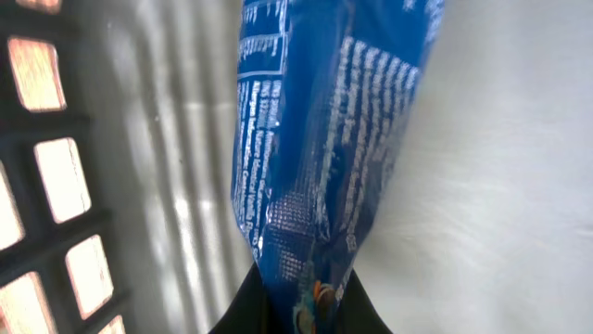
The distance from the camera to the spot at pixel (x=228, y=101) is 0.105 metres.
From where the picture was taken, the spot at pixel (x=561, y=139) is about 0.100 metres away.
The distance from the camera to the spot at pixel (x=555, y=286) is 0.111 metres.
